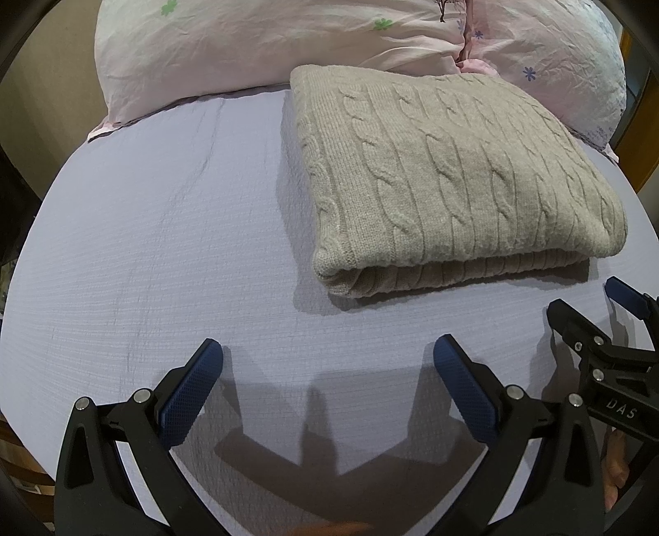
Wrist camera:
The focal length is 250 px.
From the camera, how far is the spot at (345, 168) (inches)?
3.8 in
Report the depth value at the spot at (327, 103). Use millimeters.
109 mm
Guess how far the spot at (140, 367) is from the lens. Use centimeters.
10.1 cm
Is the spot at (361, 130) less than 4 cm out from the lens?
no
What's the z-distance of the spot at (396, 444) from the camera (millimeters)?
92 mm
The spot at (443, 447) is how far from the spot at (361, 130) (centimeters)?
15.0 cm
